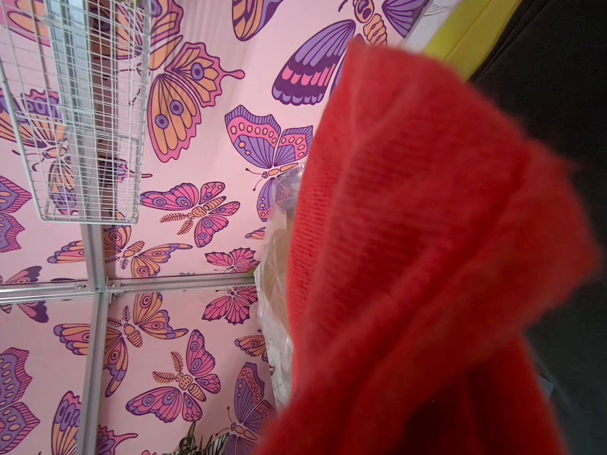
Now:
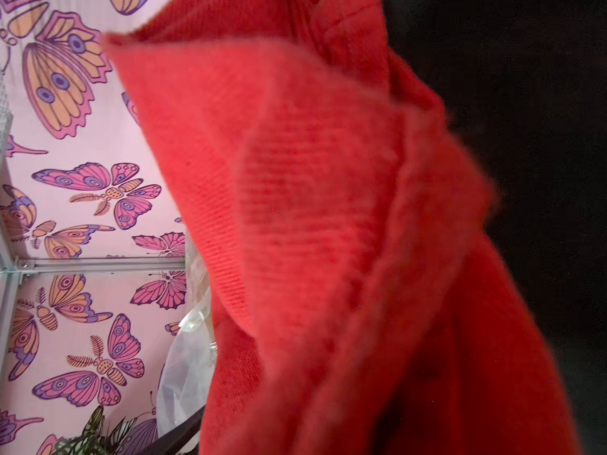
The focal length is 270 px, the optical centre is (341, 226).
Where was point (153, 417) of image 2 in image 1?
[232, 433]
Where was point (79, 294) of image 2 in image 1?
[157, 312]
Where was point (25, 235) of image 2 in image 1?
[116, 255]
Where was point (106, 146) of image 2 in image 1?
[201, 166]
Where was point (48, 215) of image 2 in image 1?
[140, 235]
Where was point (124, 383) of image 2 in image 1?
[204, 399]
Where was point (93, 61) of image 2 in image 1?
[207, 87]
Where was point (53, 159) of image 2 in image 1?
[154, 182]
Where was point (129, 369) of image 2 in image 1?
[207, 385]
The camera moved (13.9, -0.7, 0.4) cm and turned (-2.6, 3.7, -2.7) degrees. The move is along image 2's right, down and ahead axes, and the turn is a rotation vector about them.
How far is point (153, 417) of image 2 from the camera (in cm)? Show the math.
Match in image 1: (232, 433)
Lens distortion: small, but non-square pixels can throw off triangulation
Depth ≈ 70.8 cm
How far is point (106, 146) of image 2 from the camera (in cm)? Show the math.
Match in image 1: (201, 166)
Lens distortion: small
Without the rotation = (201, 166) rotated by (2.6, -3.7, 2.7) degrees = (180, 143)
Parallax in x = 180 - 106 = 74 px
Pixels from centre = 180 - 341 = -161 px
Depth = (focal length · move right - pixels from centre · move ahead) / parallax = (270 · 13.9 - (-161) · 0.4) / 74 = (3753 - (-64.4)) / 74 = 3817.4 / 74 = 51.6 cm
